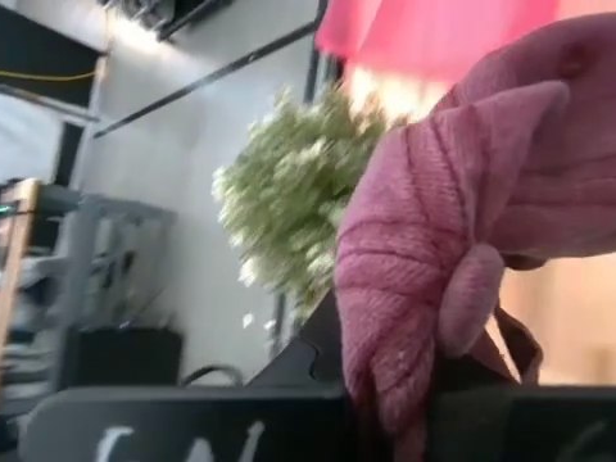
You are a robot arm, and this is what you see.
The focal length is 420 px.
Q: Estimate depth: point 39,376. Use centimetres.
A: 256.6 centimetres, roughly.
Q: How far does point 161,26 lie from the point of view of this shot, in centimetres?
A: 306.8 centimetres, roughly.
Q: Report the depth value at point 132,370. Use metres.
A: About 2.171 metres.
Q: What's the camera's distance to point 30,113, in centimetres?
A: Point 30,113 sits about 414.5 centimetres away.
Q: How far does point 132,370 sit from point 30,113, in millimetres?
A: 3289 millimetres
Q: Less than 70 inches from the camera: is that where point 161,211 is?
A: no
